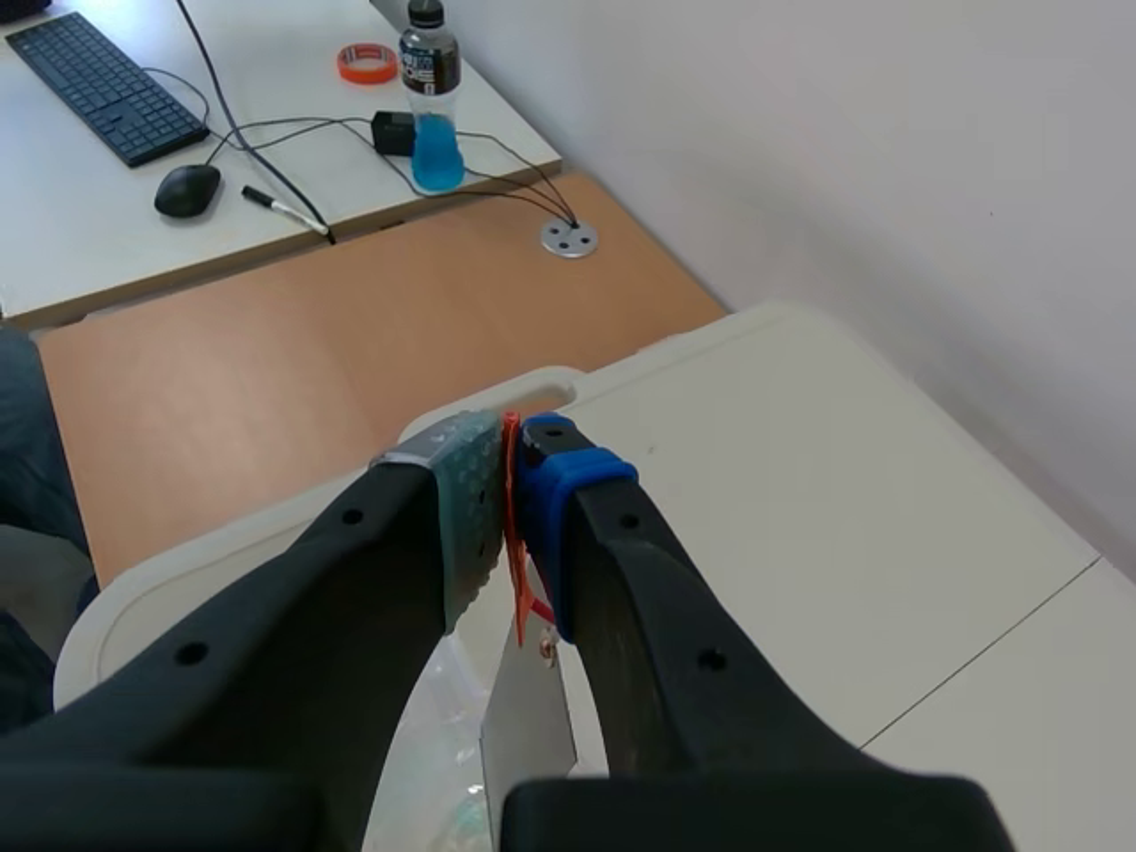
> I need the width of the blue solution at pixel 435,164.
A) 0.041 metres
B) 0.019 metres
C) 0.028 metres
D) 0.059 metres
D)
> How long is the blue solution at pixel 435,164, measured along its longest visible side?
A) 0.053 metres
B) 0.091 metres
B)
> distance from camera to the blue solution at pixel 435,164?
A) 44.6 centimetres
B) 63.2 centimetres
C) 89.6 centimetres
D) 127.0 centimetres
C)
